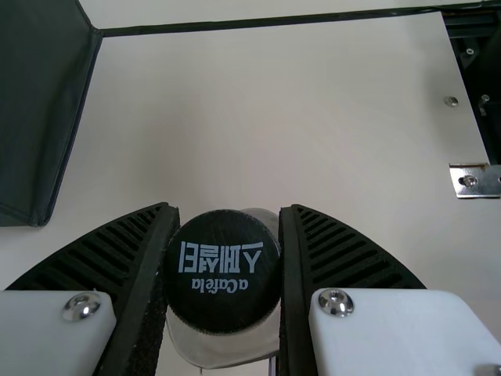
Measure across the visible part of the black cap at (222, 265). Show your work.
Real size ≈ 3.8 cm
Opposite edges: (222, 210), (222, 333)
Size in the image = 333 − 210 = 123 px
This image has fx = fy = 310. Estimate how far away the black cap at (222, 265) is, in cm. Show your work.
Distance = focal length × real size ÷ size in the image = 310 × 3.8 ÷ 123 = 9.6 cm
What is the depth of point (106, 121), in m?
0.367
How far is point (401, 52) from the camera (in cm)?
36.9
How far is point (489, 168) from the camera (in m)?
0.303
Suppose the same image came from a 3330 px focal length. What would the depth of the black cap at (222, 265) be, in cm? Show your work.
Distance = focal length × real size ÷ size in the image = 3330 × 3.8 ÷ 123 = 102.9 cm
